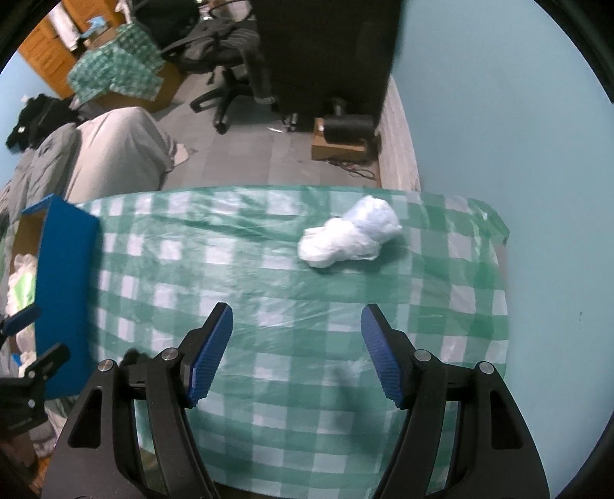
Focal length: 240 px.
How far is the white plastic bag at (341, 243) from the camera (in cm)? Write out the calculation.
Real span ≈ 9.1 cm
Opposite edges: (307, 262), (395, 213)
Apparent span = sqrt((395 - 307)^2 + (262 - 213)^2) = 101 px
Distance from the camera = focal length * real span / apparent span = 240 * 9.1 / 101 = 21.6 cm
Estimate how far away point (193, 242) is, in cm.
26.0
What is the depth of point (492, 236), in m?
0.213
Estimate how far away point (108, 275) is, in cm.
26.8
